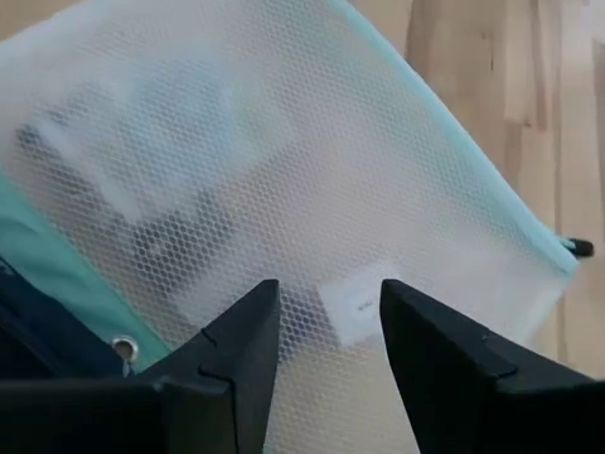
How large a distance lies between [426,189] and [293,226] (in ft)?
0.323

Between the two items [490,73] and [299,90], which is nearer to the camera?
[299,90]

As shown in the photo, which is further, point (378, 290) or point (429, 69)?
point (429, 69)

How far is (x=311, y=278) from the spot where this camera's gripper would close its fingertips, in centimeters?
12.9

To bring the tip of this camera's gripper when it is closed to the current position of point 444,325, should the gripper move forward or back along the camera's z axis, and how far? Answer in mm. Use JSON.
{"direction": "back", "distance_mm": 32}

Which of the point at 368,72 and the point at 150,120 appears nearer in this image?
the point at 150,120

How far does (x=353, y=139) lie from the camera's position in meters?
0.273

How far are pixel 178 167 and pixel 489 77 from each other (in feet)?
0.823

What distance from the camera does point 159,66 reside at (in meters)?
0.250

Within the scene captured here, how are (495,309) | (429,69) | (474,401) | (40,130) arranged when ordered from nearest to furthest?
(474,401), (40,130), (495,309), (429,69)

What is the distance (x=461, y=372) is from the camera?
0.216 feet

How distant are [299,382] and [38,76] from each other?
226 mm

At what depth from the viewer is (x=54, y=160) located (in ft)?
0.715

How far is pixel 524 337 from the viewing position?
0.264 meters

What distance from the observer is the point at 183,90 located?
25.0 centimetres

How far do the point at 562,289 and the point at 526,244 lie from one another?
40 millimetres

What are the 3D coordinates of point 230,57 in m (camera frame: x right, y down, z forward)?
(-0.047, -0.111, 0.265)

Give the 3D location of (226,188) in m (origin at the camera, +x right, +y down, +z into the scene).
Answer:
(-0.045, -0.023, 0.239)

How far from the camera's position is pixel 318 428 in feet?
0.704

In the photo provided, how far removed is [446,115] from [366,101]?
6.4 centimetres

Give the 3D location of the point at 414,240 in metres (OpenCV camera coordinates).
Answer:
(0.072, 0.009, 0.263)

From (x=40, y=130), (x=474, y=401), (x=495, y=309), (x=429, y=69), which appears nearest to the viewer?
(x=474, y=401)

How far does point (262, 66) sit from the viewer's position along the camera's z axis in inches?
10.63

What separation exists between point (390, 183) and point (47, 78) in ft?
0.705

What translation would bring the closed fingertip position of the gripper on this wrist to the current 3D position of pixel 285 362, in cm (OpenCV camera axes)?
(-1.8, 5.3, 11.0)

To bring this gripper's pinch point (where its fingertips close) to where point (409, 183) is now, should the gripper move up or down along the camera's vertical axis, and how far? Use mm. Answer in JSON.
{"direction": "up", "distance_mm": 49}

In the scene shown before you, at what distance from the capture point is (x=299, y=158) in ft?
0.846
